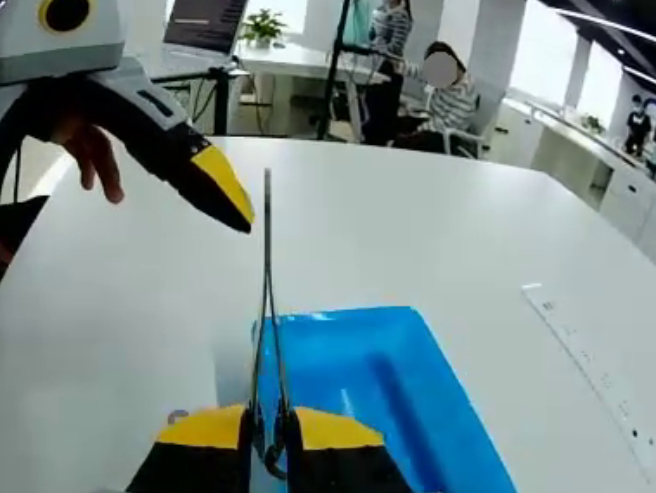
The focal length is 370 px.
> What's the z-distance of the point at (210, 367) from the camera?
roughly 24.5cm
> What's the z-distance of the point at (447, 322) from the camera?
roughly 34.0cm
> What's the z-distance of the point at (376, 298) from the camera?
roughly 35.0cm
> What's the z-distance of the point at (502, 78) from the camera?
roughly 372.2cm
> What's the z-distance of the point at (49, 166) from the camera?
roughly 184.4cm
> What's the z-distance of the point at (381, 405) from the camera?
roughly 24.7cm
